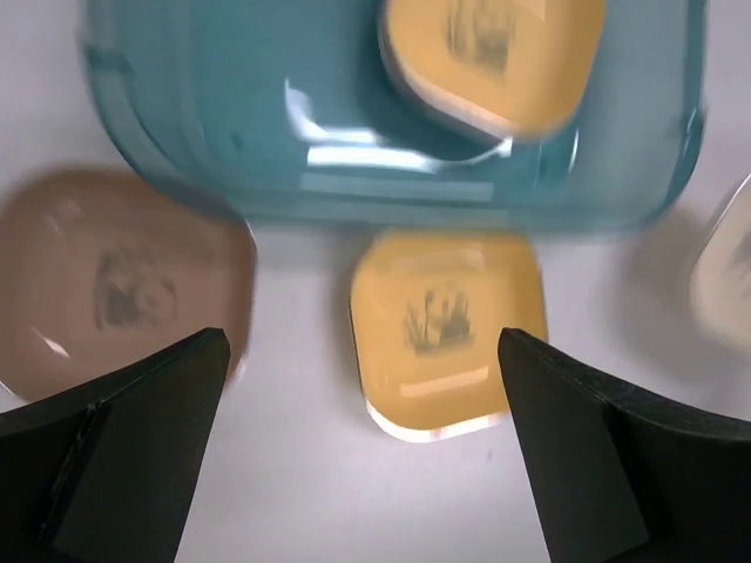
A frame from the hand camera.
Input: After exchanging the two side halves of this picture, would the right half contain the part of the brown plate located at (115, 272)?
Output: Yes
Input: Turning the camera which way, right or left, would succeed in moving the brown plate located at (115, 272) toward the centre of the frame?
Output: Left
